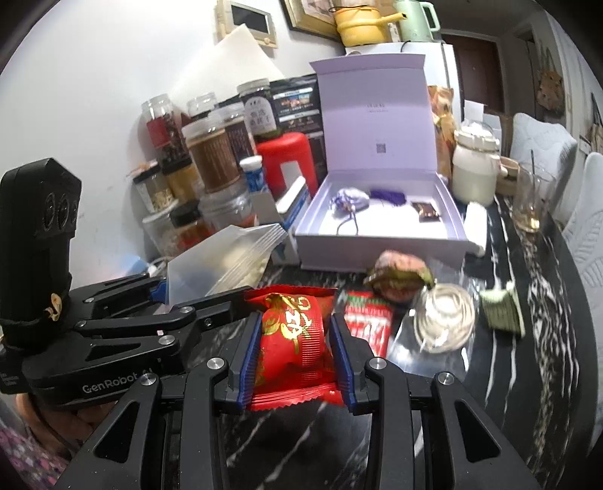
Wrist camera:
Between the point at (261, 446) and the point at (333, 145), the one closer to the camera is the point at (261, 446).
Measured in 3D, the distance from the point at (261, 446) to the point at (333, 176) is 45.2 cm.
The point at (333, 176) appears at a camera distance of 44.2 cm.
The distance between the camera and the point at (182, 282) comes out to 14.3 cm.
